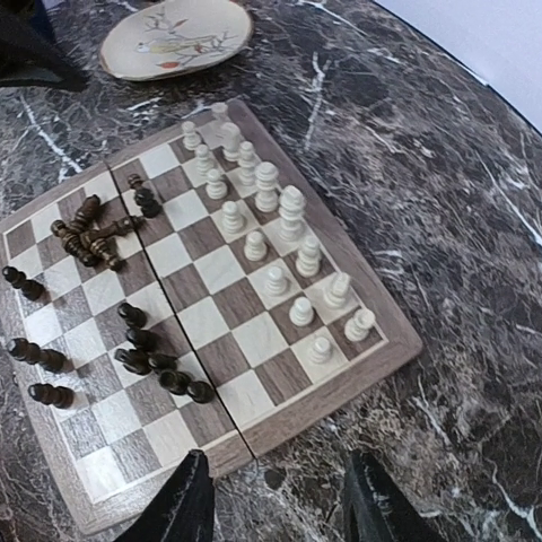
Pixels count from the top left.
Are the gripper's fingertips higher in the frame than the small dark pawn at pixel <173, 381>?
No.

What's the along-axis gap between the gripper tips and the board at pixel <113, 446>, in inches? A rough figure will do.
4 in.

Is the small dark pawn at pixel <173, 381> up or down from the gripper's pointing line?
Down.

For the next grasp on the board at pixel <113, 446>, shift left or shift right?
Left.

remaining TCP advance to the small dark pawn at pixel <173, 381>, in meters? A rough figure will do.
0.11 m.

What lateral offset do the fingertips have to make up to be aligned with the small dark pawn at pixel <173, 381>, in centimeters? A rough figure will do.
Left 6 cm.

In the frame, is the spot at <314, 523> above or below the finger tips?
Below.

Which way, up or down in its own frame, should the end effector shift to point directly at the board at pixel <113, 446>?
Down.

